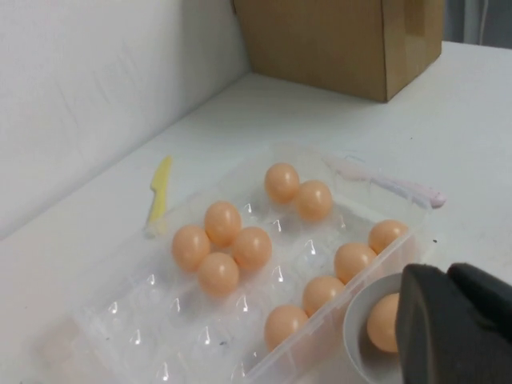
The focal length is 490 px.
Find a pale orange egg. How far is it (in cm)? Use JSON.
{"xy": [190, 242], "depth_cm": 51.3}
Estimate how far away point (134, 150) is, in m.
0.799
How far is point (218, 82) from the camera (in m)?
0.882
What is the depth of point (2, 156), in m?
0.663
